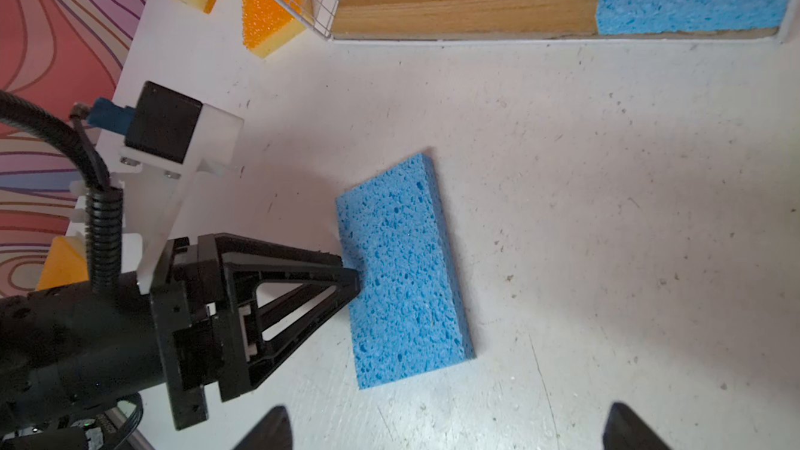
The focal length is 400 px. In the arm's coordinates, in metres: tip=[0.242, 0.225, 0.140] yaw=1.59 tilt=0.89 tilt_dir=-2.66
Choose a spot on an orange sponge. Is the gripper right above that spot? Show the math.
Orange sponge: at (271, 25)
Spot straight below the gripper: (561, 374)
Gap right in the image: about -0.224 m
Gap up in the image: about 0.265 m
Image right, in the arm's axes = (cos(yaw), sin(yaw)) = (cos(1.59), sin(1.59)) = (-0.019, 1.000)
Image up, in the arm's axes = (-sin(yaw), cos(yaw)) = (-1.000, -0.019)
Move = gap right * image right + gap up * image up = -0.224 * (-0.019, 1.000) + 0.265 * (-1.000, -0.019) = (-0.261, -0.229) m
New position = tip + move = (0.242, 0.225) + (-0.261, -0.229) = (-0.019, -0.004) m
Length of the move = sqrt((-0.261)^2 + (-0.229)^2) = 0.347 m
Lined up (within 0.02 m)? 0.347 >= 0.02, so no
